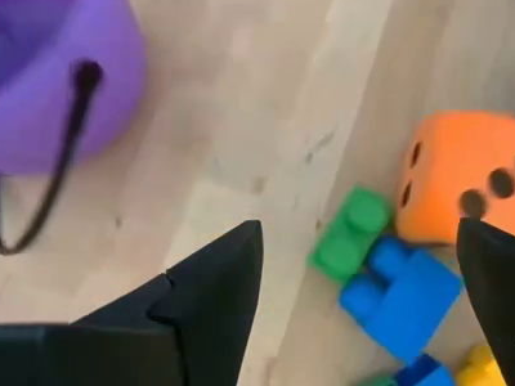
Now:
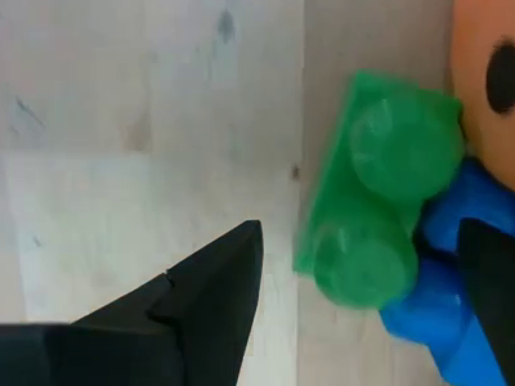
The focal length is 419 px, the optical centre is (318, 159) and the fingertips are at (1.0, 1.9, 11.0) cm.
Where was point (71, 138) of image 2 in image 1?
[230, 180]
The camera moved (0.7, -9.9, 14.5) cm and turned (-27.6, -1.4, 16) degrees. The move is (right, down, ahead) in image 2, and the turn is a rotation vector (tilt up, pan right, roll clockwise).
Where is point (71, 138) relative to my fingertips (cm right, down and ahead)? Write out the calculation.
Same point in image 1: (230, 180)
Lens distortion: small
Corrected for the turn = (230, 180) rotated by (27.6, 1.4, -16) degrees = (214, -5)
Parallax in x = 214 - 71 = 143 px
Pixels from centre = 214 - 318 = -104 px
Depth = (focal length * move right - pixels from centre * move ahead) / parallax = (419 * 0.7 - (-104) * 14.5) / 143 = (293.3 - (-1508)) / 143 = 1801.3 / 143 = 12.6 cm
Right of the camera = (x - centre x) * depth / focal length = (71 - 318) * 12.6 / 419 = -7.4 cm
Down from the camera = (y - centre y) * depth / focal length = (138 - 159) * 12.6 / 419 = -0.6 cm
Offset = (right, down, depth) - fingertips = (-7.4, -0.6, 12.6) - (1.0, 1.9, 11.0) = (-8.4, -2.5, 1.6) cm
Would closing now pinch that exact spot? no
